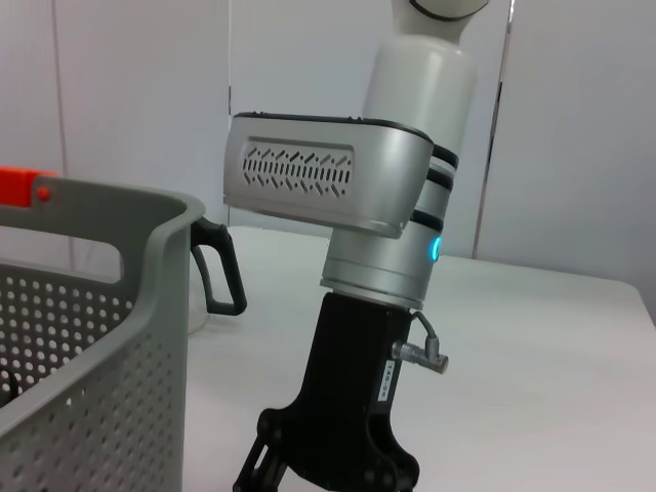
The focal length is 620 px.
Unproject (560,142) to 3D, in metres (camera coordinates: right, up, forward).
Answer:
(0.316, 0.142, 0.833)

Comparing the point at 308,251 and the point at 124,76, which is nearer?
the point at 124,76

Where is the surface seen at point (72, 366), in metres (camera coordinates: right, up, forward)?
(-0.096, -0.045, 0.242)

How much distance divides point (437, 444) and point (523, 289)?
14.65 inches

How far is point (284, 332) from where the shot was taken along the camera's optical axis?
63.1 centimetres

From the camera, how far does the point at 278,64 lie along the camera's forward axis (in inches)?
35.58

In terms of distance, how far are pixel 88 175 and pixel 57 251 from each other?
8.6cm

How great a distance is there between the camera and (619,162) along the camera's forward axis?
820 mm

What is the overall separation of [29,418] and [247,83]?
0.771 meters

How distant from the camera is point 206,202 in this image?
0.916 meters

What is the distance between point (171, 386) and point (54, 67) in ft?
1.250

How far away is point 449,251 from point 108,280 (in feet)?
1.999

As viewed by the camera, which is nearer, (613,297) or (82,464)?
(82,464)

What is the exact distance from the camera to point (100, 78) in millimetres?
648

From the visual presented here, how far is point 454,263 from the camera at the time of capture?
2.848ft

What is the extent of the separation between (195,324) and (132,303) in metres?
0.234

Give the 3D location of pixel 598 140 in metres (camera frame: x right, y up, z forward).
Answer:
(0.360, 0.142, 0.820)

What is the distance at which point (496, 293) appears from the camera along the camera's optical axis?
772 millimetres

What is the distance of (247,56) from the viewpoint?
912mm

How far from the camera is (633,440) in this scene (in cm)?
49.2

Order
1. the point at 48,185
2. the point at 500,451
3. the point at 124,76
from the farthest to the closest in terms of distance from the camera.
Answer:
1. the point at 124,76
2. the point at 500,451
3. the point at 48,185

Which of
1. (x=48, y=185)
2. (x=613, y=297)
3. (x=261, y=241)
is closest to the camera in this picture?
(x=48, y=185)

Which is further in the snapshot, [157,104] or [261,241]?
[261,241]
